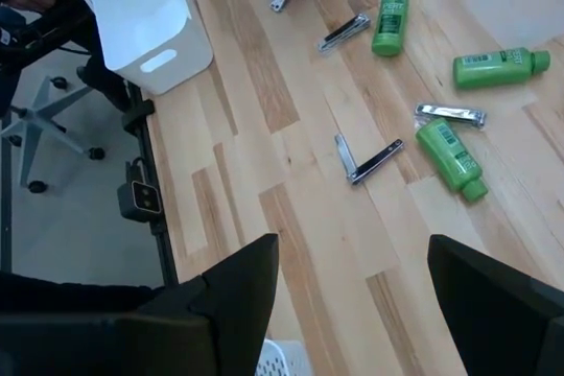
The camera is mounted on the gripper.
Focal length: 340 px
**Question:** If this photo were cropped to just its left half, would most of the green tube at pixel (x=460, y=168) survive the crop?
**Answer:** no

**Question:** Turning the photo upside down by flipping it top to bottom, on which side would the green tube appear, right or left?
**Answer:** right

